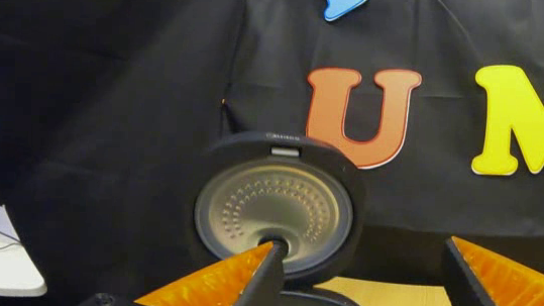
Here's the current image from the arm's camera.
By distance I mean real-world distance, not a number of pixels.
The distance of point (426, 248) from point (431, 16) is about 0.69 m.
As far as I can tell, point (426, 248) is 0.68 m from the camera.
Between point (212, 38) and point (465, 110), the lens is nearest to point (465, 110).
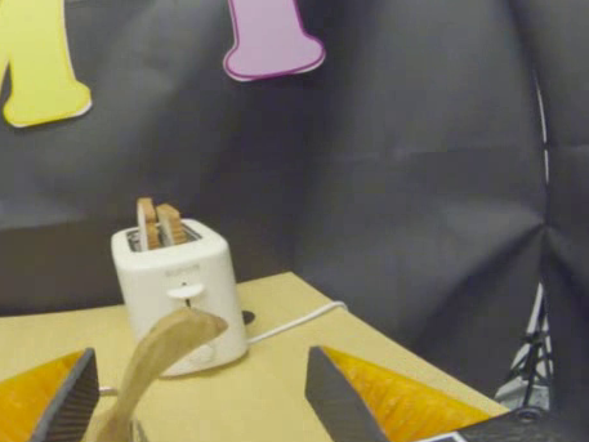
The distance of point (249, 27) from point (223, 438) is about 0.60 m.
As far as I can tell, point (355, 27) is 0.62 m from the camera.
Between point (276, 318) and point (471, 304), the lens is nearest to point (276, 318).
